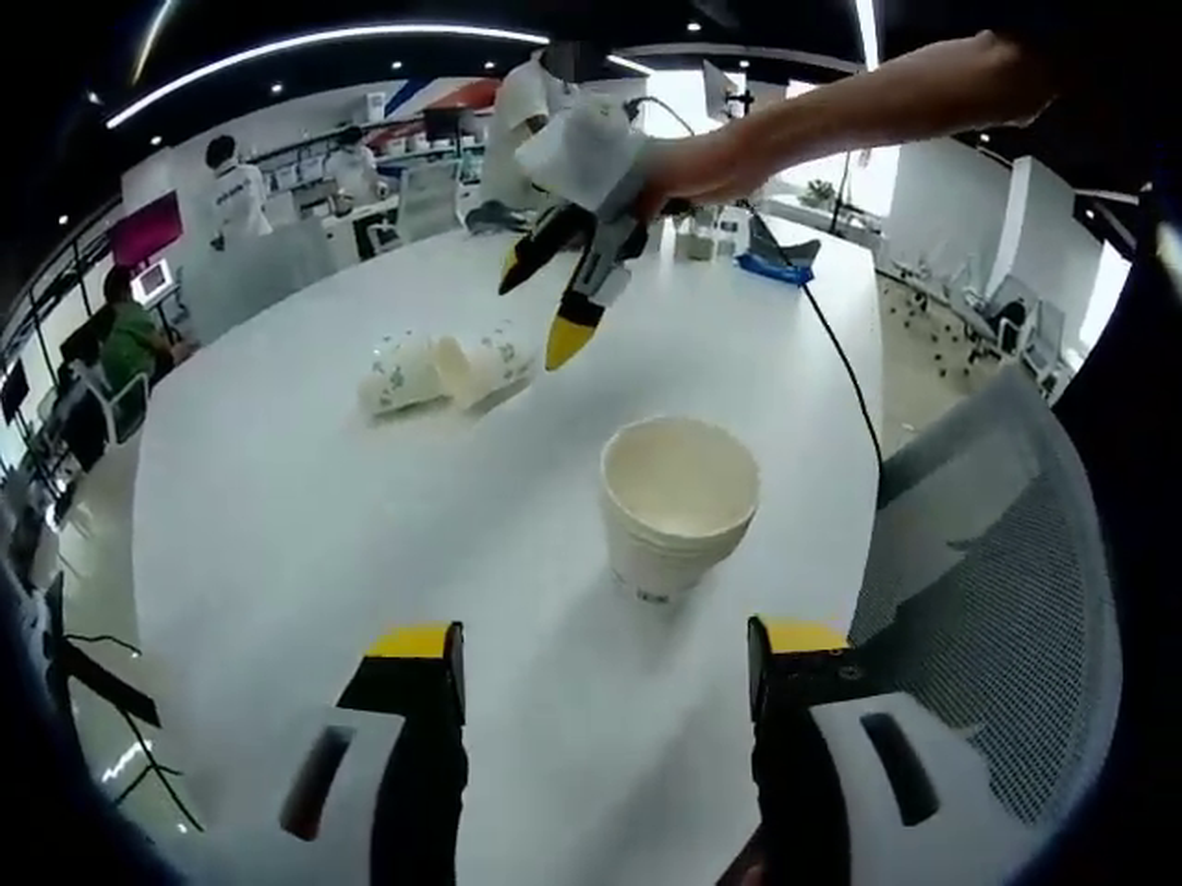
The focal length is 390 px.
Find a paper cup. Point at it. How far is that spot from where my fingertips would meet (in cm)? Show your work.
Where the fingertips would meet: pixel (593, 595), depth ~ 12.4 cm
Paper cup: pixel (494, 360), depth ~ 34.7 cm
Forward = object depth - fingertip depth = 34.7 - 12.4 = 22.3 cm
Right of the fingertips ~ -9.6 cm
Down from the fingertips ~ -12.8 cm
Total distance = sqrt(forward**2 + right**2 + down**2) = sqrt(22.3**2 + (-9.6)**2 + (-12.8)**2) = 27.4 cm
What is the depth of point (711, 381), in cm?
42.5
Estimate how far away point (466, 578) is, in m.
0.24
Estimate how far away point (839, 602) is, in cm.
22.9
